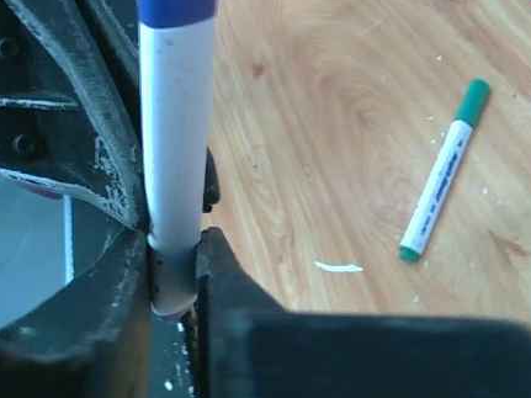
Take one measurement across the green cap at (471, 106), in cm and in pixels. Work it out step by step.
Physical size ≈ 2.9 cm
Endpoints: (465, 121), (483, 80)
Size in pixels = √((483 − 465)² + (121 − 80)²) = 45 px
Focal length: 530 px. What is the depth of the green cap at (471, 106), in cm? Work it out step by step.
Distance = focal length × physical size / size in pixels = 530 × 2.9 / 45 = 34.2 cm
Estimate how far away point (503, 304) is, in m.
0.275
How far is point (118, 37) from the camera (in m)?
0.136
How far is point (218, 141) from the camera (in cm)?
47.4
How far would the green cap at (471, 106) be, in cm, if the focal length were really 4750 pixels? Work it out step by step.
Distance = focal length × physical size / size in pixels = 4750 × 2.9 / 45 = 306.1 cm
